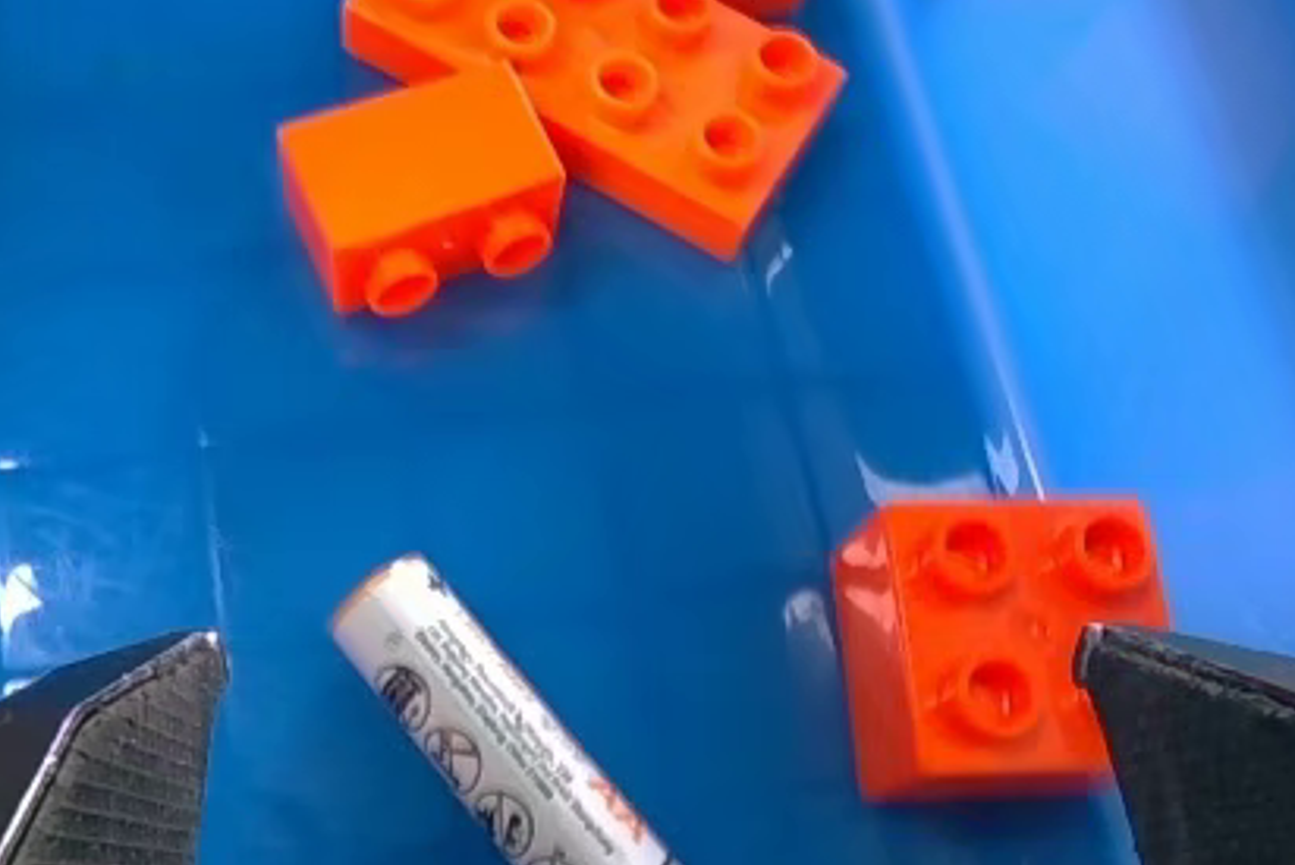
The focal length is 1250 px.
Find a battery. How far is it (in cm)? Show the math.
Position in the image: (523, 775)
Edges: (459, 793), (551, 717)
Span in the image = sqrt((551 - 459)**2 + (793 - 717)**2) = 119 px
Actual span ~ 1.2 cm
Depth = focal length * actual span / span in the image = 1250 * 1.2 / 119 = 12.6 cm
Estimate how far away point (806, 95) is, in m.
0.155
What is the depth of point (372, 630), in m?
0.127
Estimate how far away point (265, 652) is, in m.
0.137
